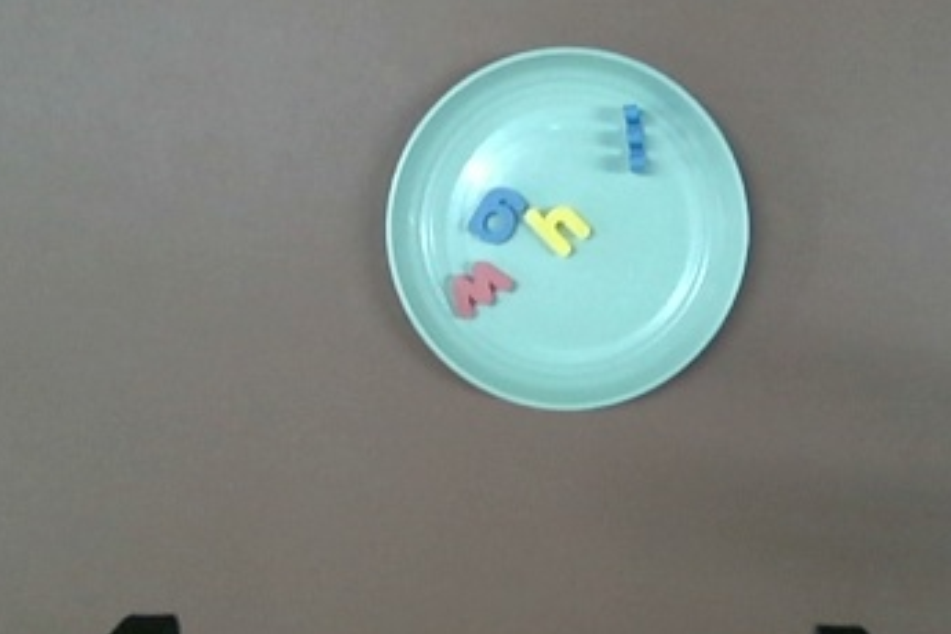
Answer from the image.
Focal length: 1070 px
Question: Any idea how wide the green plate is (centimetres)? Round it. Reply in plain English.
Answer: About 20 centimetres.

Question: What distance separates the green plate from the camera (centimetres)? Round it. Reply in plain English.
Answer: Roughly 61 centimetres from the viewpoint.

